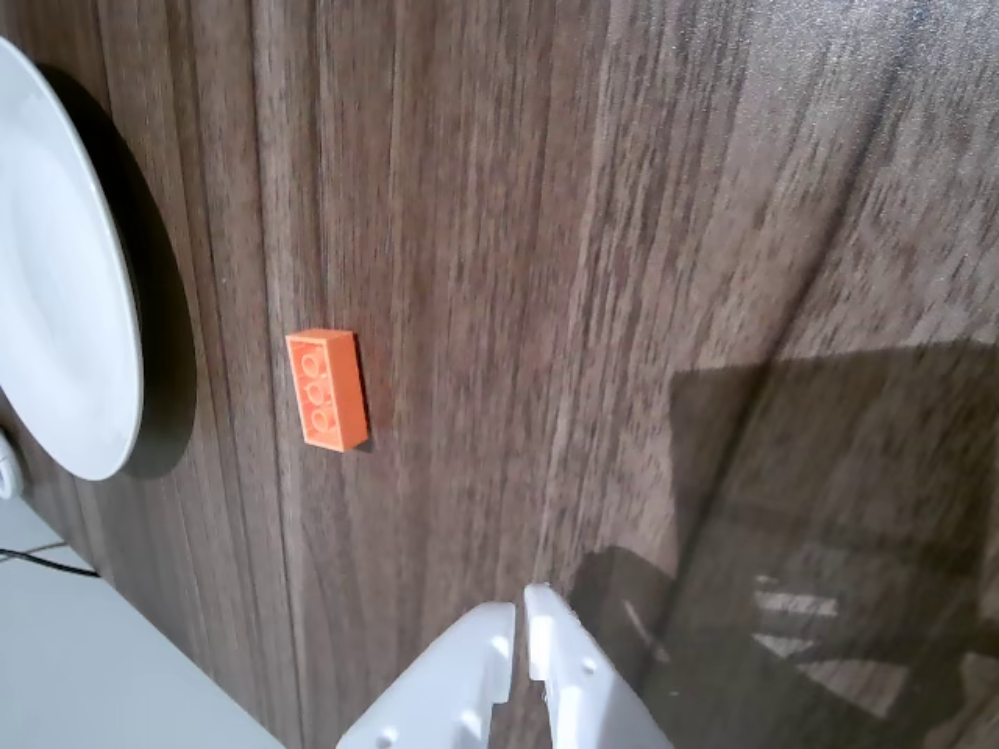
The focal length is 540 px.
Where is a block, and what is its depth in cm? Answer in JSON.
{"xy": [325, 389], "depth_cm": 16.0}
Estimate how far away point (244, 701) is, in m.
0.315
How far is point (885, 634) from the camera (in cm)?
10.3
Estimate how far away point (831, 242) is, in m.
0.089
